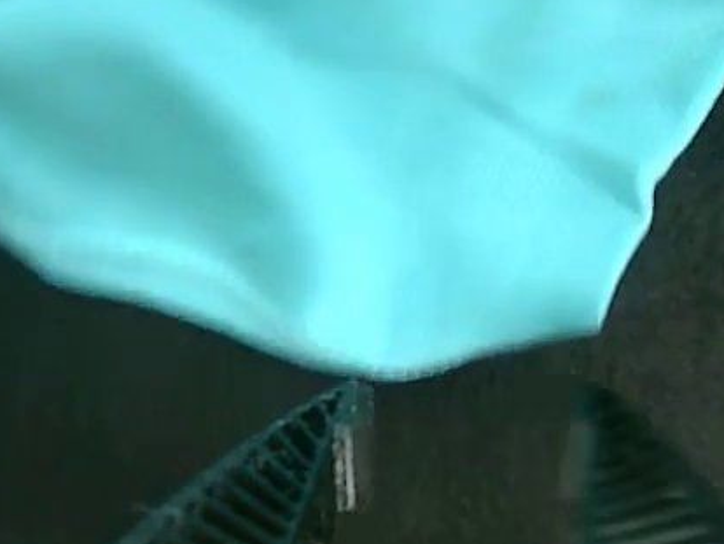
**Question:** What's the depth of the surface at column 710, row 174 in this frame? Answer in a sentence.
**Answer:** The estimated depth of the surface at column 710, row 174 from the camera is 14.5 cm.

**Question:** Could you tell me how far apart the surface at column 527, row 364 and the surface at column 130, row 480 really are? Answer in a sentence.
**Answer:** From the surface at column 527, row 364 to the surface at column 130, row 480 it is 9.4 cm.

**Question:** please estimate depth for the surface at column 663, row 259
Answer in a sentence.
**Answer:** The surface at column 663, row 259 has a depth from the camera of 15.1 cm.

**Question:** Tell me the distance from the viewpoint to the surface at column 527, row 364. Answer in a sentence.
**Answer:** The camera's distance to the surface at column 527, row 364 comes out to 16.3 cm.

**Question:** Which one is more distant from the lens: the surface at column 714, row 226 or the surface at column 130, row 480? Answer in a sentence.
**Answer:** Between the surface at column 714, row 226 and the surface at column 130, row 480, the one lying at greater depth is the surface at column 130, row 480.

**Question:** What's the depth to the surface at column 247, row 483? Answer in a sentence.
**Answer:** The surface at column 247, row 483 has a depth from the camera of 11.0 cm.

**Question:** What's the camera depth reading for the surface at column 544, row 83? Answer in a sentence.
**Answer:** The camera is separated from the surface at column 544, row 83 by 13.9 cm.

